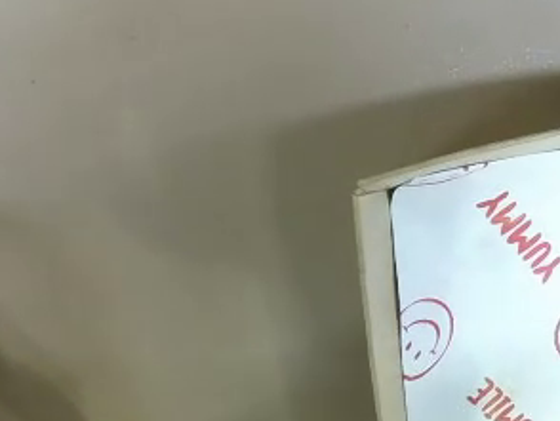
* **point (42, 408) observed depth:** 154 millimetres.
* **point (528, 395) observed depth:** 151 millimetres.
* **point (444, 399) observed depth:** 151 millimetres.
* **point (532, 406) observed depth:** 152 millimetres.
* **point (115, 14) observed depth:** 131 millimetres.
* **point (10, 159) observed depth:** 138 millimetres.
